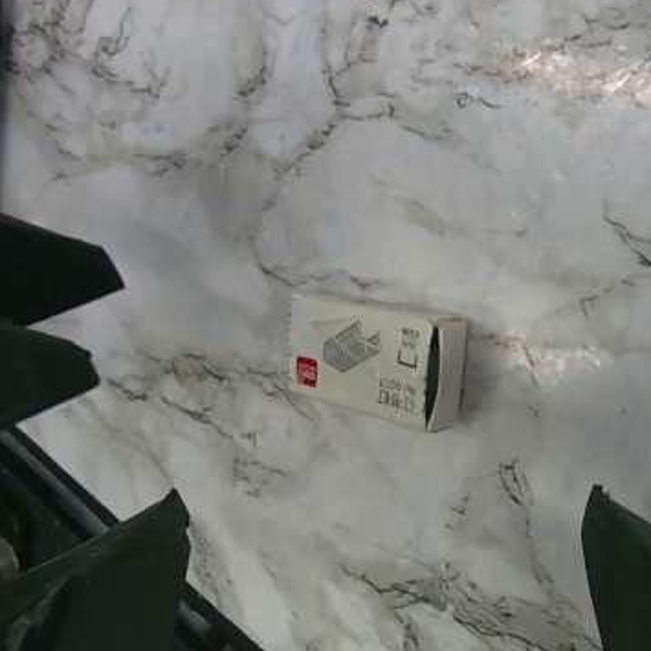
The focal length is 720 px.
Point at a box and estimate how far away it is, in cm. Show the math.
Location: (386, 362)
Edges: (366, 414), (383, 303)
Apparent size = √((383 − 366)² + (414 − 303)²) = 112 px
Physical size ≈ 3.2 cm
Depth = focal length × physical size ÷ apparent size = 720 × 3.2 ÷ 112 = 20.6 cm
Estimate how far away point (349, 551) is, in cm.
24.7
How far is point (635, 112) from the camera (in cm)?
16.0
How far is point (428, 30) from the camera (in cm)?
18.9
